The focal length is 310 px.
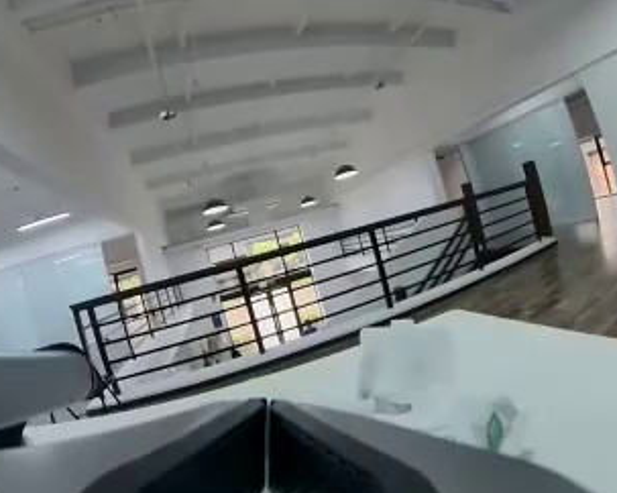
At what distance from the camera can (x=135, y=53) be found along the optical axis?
2.752 m

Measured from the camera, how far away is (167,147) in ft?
16.896

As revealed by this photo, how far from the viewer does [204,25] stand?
2.769 metres

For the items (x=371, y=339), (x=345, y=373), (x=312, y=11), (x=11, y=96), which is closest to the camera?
(x=371, y=339)

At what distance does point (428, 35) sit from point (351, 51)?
1226mm

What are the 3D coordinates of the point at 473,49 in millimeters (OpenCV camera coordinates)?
(2639, -3046, 4102)

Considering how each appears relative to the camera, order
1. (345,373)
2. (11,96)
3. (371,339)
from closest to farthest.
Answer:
(371,339) → (345,373) → (11,96)

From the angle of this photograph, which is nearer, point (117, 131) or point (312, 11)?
point (312, 11)

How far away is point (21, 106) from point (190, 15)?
6.091ft

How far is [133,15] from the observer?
2.200 meters

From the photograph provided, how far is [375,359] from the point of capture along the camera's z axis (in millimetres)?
270

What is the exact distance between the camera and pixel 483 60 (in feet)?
13.167

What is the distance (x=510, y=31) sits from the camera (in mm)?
3494

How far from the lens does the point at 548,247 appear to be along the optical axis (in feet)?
12.227

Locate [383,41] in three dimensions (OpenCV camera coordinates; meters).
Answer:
(1.106, -2.854, 3.836)

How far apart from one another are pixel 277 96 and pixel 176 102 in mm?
1647

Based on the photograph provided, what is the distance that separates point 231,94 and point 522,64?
426.8 centimetres

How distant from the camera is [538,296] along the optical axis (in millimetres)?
2389

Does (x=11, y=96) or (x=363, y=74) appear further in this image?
(x=363, y=74)

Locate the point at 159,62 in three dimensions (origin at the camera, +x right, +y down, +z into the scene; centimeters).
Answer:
(-164.1, -211.5, 292.7)

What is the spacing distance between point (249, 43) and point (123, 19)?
149.1 centimetres

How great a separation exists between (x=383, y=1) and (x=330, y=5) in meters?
0.682

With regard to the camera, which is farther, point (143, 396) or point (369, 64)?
point (369, 64)
